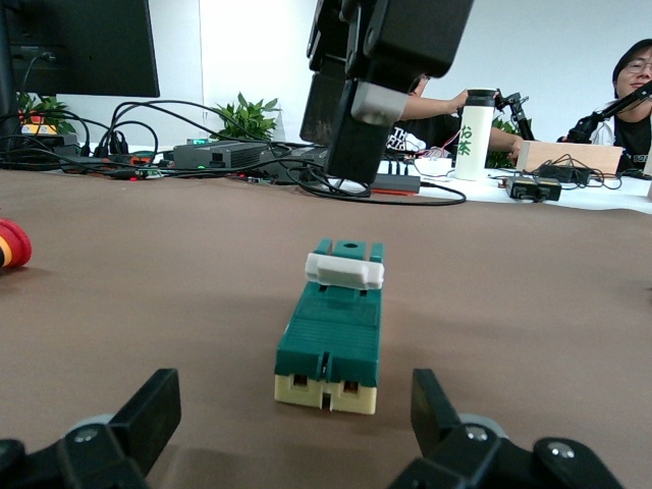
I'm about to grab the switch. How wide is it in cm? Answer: Roughly 4.3 cm
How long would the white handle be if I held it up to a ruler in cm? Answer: Roughly 3.9 cm
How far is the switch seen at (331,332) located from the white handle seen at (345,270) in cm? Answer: Roughly 3.0 cm
